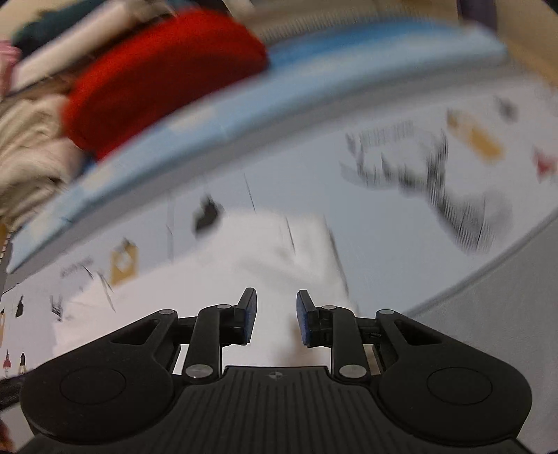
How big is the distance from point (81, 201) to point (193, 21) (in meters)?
0.532

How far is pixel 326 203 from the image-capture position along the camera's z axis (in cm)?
31.4

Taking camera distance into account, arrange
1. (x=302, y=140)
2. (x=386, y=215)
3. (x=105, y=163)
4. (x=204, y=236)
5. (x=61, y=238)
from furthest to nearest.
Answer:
(x=105, y=163)
(x=61, y=238)
(x=302, y=140)
(x=204, y=236)
(x=386, y=215)

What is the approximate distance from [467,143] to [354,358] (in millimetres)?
403

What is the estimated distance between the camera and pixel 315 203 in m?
0.320

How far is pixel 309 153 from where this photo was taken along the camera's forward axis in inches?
14.78

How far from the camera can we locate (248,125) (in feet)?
1.545

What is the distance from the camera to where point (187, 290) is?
11.79 inches

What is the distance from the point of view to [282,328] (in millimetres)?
243

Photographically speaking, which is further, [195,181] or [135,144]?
[135,144]

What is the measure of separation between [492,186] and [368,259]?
8.25 inches

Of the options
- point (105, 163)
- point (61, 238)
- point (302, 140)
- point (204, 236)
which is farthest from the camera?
point (105, 163)

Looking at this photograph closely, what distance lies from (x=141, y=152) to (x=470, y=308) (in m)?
0.649

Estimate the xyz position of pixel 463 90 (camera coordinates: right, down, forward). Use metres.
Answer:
(0.390, -0.298, 0.377)

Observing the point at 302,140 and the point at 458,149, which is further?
the point at 302,140

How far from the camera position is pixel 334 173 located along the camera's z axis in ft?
1.110

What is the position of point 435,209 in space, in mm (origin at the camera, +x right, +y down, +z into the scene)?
(187, -30, 264)

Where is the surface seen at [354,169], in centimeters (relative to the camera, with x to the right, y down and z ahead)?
(10.5, -8.7, 33.3)

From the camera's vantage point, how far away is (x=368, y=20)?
77.5 centimetres

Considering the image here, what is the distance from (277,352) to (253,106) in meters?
0.453

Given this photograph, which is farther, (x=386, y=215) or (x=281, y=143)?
(x=281, y=143)

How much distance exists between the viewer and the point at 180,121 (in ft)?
1.779

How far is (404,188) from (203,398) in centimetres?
31.5
